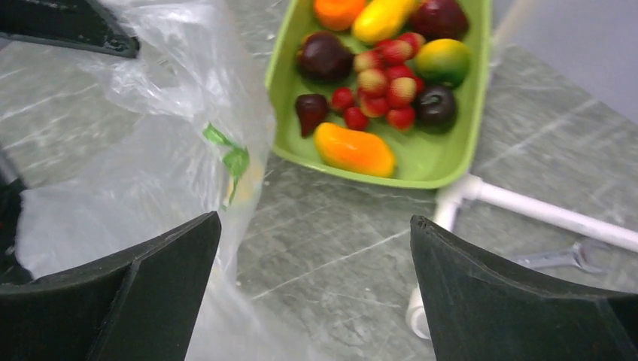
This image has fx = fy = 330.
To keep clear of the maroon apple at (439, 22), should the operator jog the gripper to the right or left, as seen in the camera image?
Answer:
Left
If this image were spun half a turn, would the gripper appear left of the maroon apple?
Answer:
No
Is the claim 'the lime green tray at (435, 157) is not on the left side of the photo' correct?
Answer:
Yes
